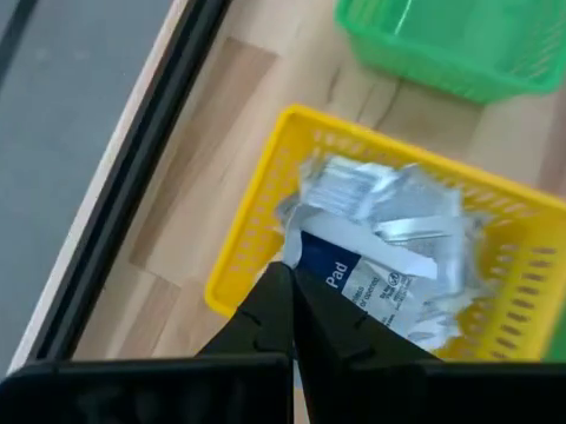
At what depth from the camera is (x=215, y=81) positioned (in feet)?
0.88

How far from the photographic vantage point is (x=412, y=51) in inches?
7.97

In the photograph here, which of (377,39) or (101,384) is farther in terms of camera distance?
(377,39)

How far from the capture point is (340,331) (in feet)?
0.23

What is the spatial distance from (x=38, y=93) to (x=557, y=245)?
130.7 centimetres

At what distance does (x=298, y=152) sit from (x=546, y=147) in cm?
15.4

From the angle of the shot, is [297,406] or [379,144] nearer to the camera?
[379,144]

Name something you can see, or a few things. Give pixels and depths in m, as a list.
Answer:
- blue-and-white pad packet (359, 277): 0.199 m

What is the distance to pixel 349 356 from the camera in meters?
0.06

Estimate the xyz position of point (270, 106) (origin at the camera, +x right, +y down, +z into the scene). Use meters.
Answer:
(-0.009, -0.072, 0.262)

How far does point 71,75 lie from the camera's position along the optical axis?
1080 millimetres

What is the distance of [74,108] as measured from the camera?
3.507ft

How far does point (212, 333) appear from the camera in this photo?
251 mm

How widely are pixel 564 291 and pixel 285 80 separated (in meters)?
0.20

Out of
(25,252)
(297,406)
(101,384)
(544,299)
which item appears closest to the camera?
(101,384)

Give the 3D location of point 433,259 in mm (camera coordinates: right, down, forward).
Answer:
(76, 24, 199)

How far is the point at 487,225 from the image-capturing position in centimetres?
22.7

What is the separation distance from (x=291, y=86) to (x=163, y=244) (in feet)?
0.46
